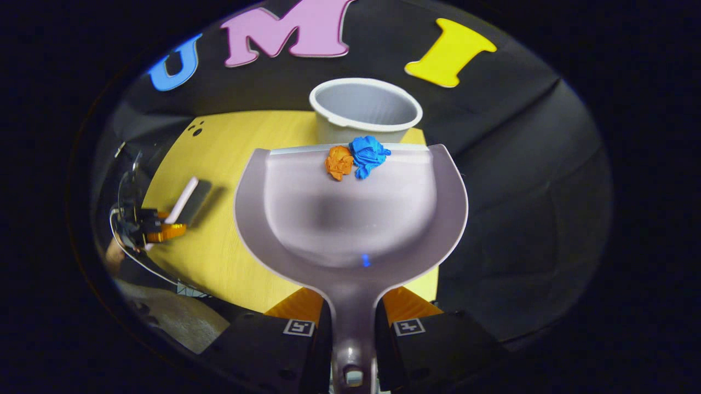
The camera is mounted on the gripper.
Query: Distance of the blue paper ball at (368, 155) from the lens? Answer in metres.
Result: 0.173 meters
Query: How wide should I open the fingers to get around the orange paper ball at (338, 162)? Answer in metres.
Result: 0.030 meters
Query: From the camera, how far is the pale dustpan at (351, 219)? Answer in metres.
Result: 0.175 meters
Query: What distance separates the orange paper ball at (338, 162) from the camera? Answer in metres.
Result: 0.176 meters
